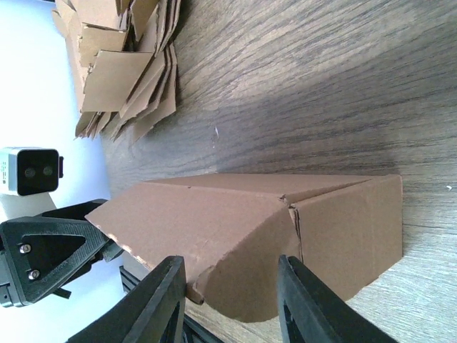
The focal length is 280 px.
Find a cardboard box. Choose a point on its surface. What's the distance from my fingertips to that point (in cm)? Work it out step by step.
Where the fingertips would meet: pixel (231, 272), depth ≈ 9.5 cm
Cardboard box: pixel (230, 223), depth ≈ 11.0 cm
Ahead = object depth − fingertip depth = 11.0 − 9.5 = 1.5 cm
Right of the fingertips ≈ 0.0 cm
Down from the fingertips ≈ -1.4 cm
Straight-line distance = √(ahead² + right² + down²) = √(1.5² + 0.0² + (-1.4)²) = 2.1 cm
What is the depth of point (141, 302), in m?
0.063
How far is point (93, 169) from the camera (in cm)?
74.4
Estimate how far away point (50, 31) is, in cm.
70.8
